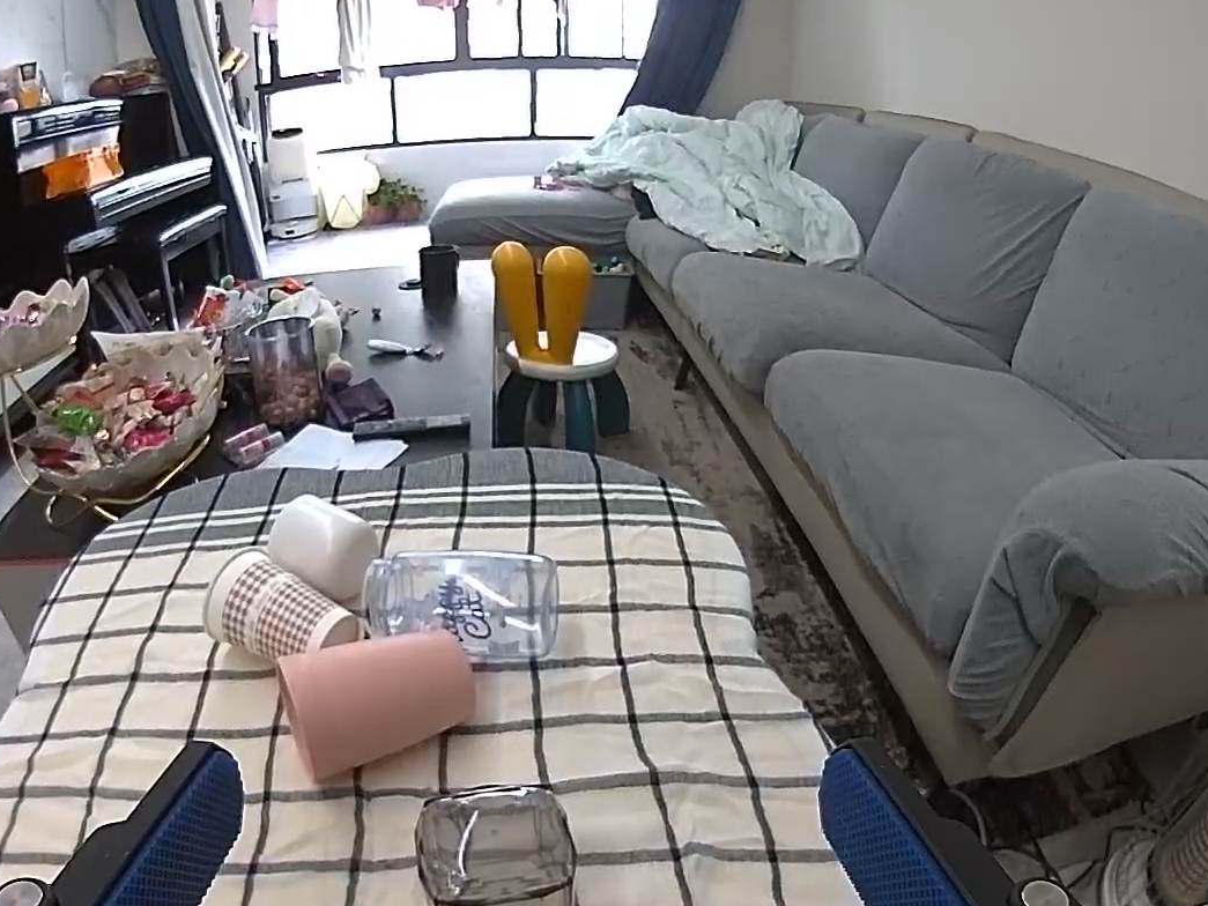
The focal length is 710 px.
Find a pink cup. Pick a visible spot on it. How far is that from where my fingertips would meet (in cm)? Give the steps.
Where the fingertips would meet: pixel (536, 741), depth ≈ 12.9 cm
Pink cup: pixel (362, 702), depth ≈ 37.1 cm
Forward = object depth − fingertip depth = 37.1 − 12.9 = 24.2 cm
Right of the fingertips ≈ -9.2 cm
Down from the fingertips ≈ 4.8 cm
Total distance = √(forward² + right² + down²) = √(24.2² + (-9.2)² + 4.8²) = 26.3 cm
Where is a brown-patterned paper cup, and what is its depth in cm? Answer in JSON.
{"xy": [260, 608], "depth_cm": 43.5}
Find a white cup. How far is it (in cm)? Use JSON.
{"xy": [324, 546], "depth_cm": 49.1}
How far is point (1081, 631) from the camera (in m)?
0.499
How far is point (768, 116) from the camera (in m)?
2.321
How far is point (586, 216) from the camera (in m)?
2.320
